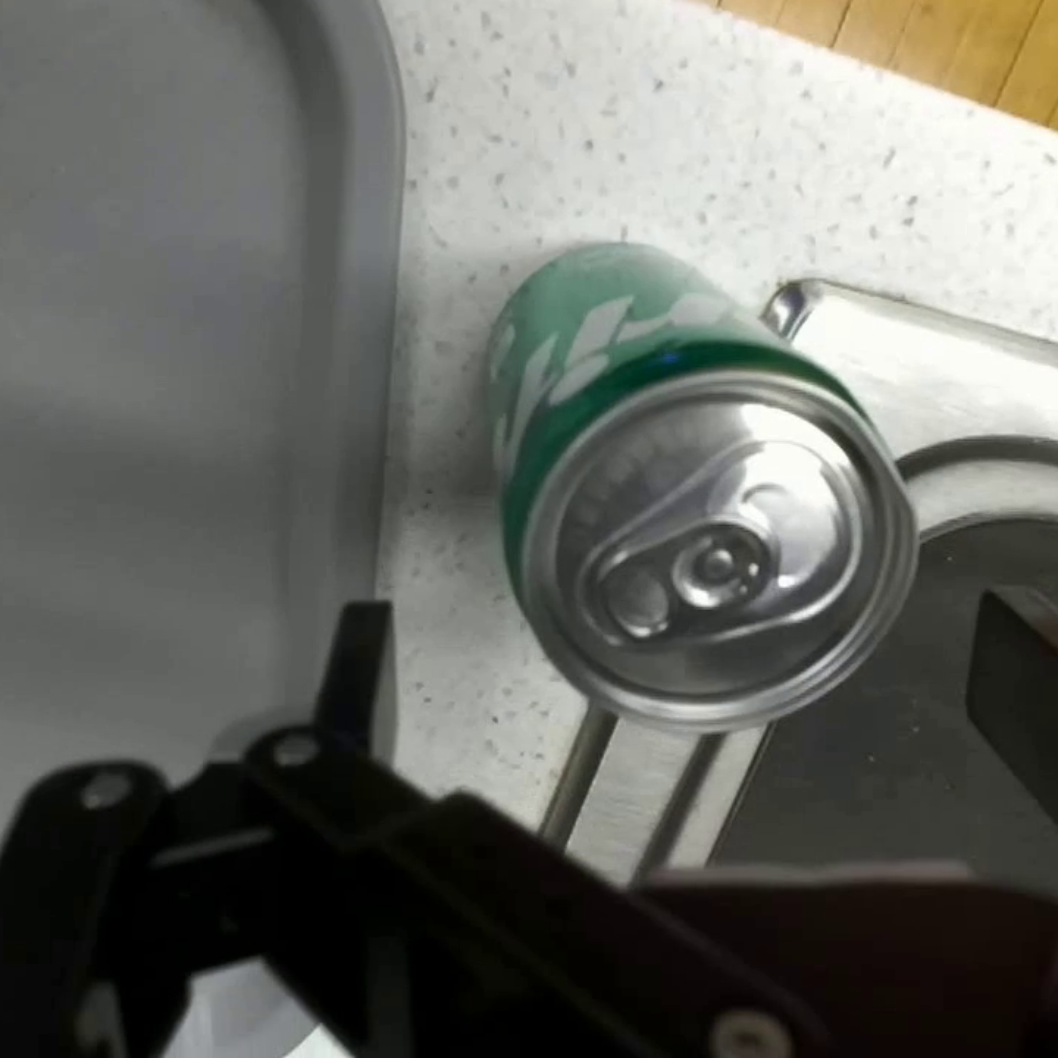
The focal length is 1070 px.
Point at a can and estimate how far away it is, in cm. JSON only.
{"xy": [704, 504], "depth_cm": 14.3}
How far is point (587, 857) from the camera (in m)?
0.29
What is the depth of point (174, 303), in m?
0.23
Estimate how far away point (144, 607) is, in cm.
25.3
